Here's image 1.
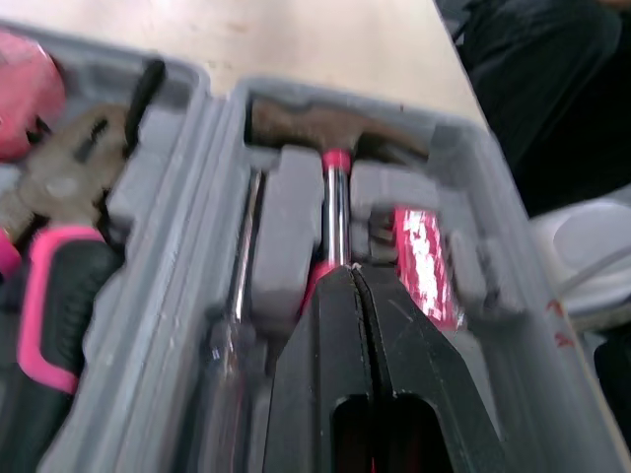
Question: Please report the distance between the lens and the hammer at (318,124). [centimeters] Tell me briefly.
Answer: It's roughly 15.8 cm from the lens.

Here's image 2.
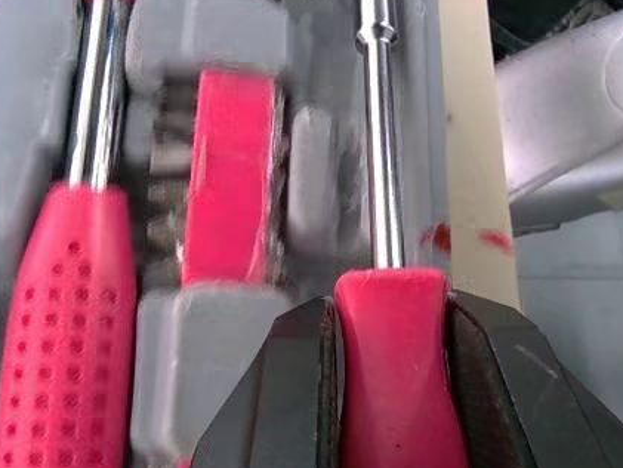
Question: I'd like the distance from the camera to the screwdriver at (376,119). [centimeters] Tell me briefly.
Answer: Around 12.0 cm.

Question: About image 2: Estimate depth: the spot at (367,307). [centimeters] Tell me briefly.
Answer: It's 8.6 cm away.

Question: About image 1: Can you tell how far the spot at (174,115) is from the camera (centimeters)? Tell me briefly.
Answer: Looks like 14.4 cm.

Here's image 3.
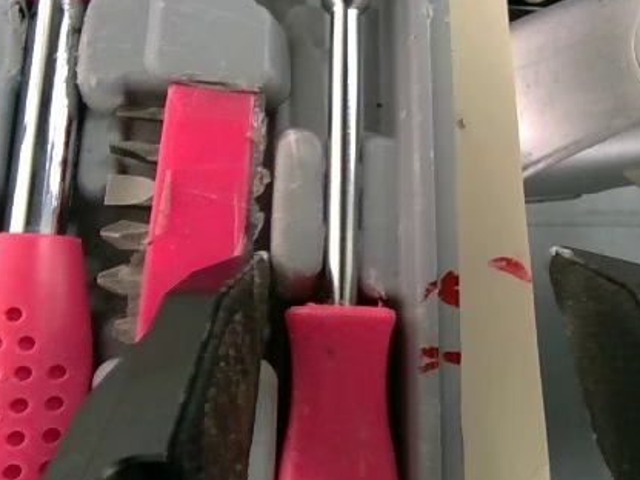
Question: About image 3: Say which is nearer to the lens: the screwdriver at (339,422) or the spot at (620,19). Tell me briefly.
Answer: The nearer one is the screwdriver at (339,422).

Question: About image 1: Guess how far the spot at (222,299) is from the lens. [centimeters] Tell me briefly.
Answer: Roughly 10.4 cm from the viewpoint.

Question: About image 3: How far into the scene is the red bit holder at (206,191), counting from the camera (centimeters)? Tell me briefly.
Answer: It's about 10.4 cm away.

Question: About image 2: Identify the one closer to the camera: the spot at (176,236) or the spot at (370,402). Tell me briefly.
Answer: The spot at (370,402).

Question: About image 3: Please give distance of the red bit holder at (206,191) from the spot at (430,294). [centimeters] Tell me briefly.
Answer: About 4.2 cm apart.

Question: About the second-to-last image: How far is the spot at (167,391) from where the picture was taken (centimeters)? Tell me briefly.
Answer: It's about 10.1 cm away.

